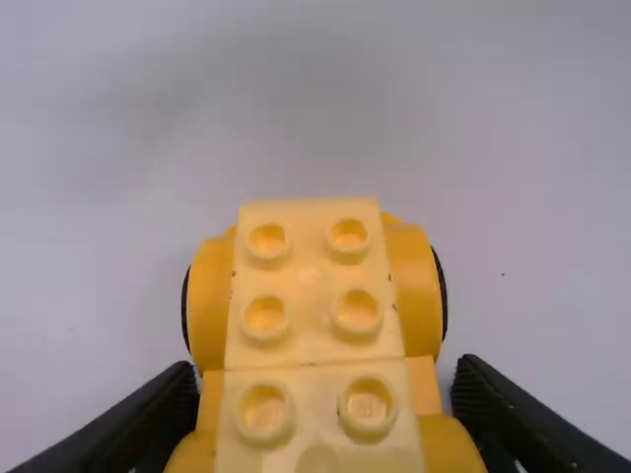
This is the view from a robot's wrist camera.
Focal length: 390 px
1. Gripper-to-block near (314, 296) alignment offset, please.
left by 2mm and up by 31mm
2. Tell me the distance from the camera to the block near (314, 296).
73mm
